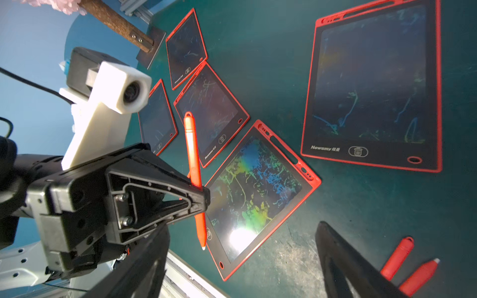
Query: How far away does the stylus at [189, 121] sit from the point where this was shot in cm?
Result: 14.2
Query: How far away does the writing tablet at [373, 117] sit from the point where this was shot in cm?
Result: 21.9
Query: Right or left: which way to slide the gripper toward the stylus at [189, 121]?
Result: left
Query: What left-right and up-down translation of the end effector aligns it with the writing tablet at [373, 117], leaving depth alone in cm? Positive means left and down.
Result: (-17.2, -1.6)
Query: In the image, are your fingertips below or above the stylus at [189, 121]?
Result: below
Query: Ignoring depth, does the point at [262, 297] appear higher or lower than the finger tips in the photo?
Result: lower
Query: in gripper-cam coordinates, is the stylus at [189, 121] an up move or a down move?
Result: up
